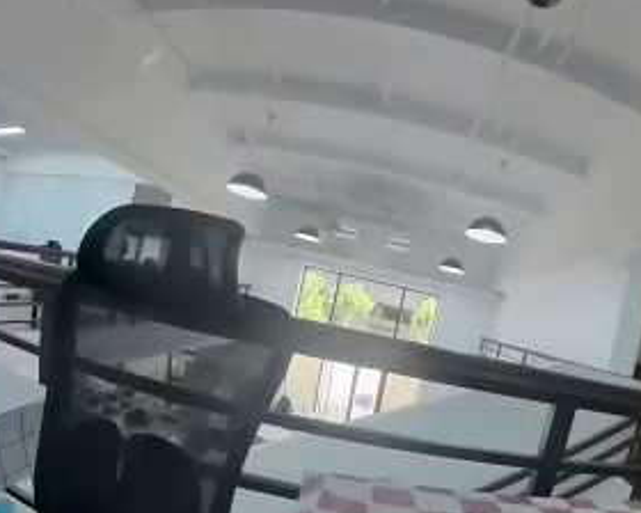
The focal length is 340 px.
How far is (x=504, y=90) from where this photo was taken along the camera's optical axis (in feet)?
10.930

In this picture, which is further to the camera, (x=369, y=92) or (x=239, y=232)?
(x=369, y=92)

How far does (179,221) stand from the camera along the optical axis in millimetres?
697

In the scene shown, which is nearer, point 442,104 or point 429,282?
point 442,104

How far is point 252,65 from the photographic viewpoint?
4.428 meters

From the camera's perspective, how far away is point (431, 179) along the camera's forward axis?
5.014 metres

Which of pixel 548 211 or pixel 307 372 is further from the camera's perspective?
pixel 307 372

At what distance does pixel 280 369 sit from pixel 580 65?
3759mm

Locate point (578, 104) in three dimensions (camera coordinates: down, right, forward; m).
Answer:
(-1.780, 2.460, 2.953)

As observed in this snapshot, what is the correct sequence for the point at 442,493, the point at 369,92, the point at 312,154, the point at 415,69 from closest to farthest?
1. the point at 442,493
2. the point at 415,69
3. the point at 369,92
4. the point at 312,154

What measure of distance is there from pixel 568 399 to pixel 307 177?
18.981ft

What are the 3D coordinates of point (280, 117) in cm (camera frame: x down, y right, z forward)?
(-190.3, -60.4, 507.8)

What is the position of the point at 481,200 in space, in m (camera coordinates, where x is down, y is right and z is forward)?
(-0.940, 2.327, 4.910)

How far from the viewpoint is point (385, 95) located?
424.0 cm

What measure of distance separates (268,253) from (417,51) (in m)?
4.317

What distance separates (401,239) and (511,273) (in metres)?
2.030

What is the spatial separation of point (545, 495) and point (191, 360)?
2.852 feet

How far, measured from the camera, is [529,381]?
63.8cm

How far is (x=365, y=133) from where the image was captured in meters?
4.874

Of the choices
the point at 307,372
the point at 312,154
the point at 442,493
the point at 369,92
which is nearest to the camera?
the point at 442,493

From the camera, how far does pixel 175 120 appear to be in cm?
497.7

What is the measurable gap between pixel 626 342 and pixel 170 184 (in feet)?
20.758

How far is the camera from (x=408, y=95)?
409.1 cm
